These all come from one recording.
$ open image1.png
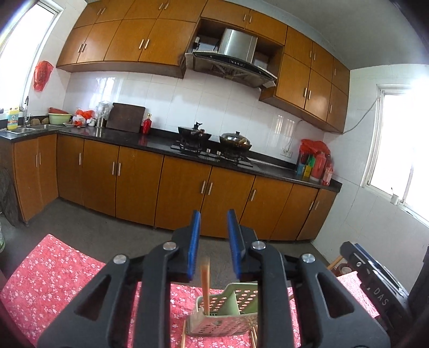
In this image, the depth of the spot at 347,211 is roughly 1.39 m.
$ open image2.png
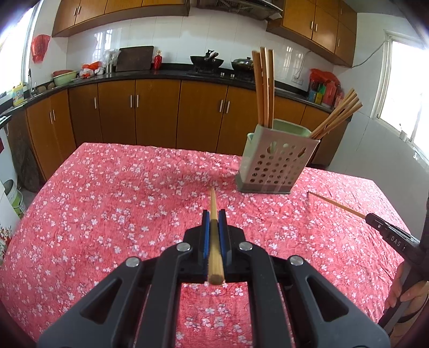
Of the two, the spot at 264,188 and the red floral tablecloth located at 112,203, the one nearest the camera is the red floral tablecloth located at 112,203.
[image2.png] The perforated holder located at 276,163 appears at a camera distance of 0.30 m.
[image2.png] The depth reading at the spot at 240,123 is 1.42 m.
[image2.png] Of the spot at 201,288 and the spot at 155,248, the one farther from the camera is the spot at 155,248.
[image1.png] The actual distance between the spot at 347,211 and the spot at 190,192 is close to 1.74 m.
